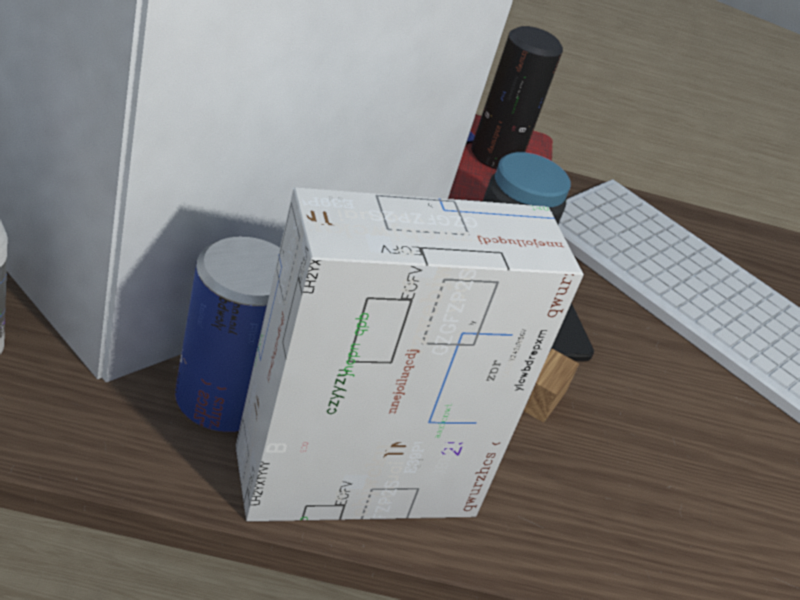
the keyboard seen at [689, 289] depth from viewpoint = 993 mm
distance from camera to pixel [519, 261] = 613 mm
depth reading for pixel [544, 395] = 826 mm
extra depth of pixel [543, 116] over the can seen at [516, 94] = 2052 mm
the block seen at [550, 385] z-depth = 826 mm
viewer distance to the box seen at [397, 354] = 630 mm
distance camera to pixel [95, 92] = 650 mm
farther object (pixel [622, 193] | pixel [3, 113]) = Pixel [622, 193]
